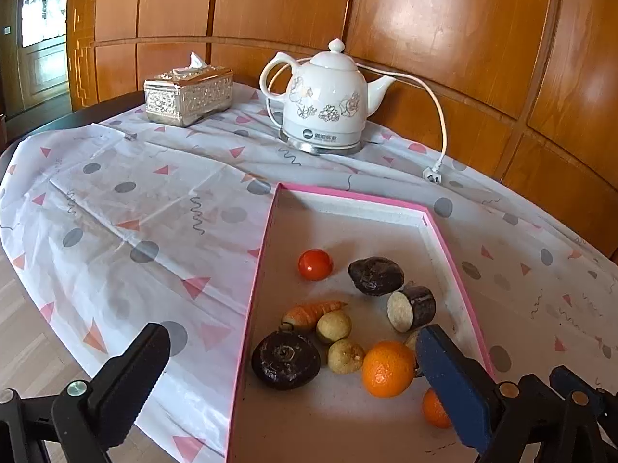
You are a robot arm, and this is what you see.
### If I tell someone to run a cable straight from the camera to one object, which needs less cable, the white electric kettle or the red tomato seen at <315, 264>?
the red tomato

### In a depth map from this camera where larger values mean farther, would the red tomato seen at <315, 264> have a smaller value than the white electric kettle?
yes

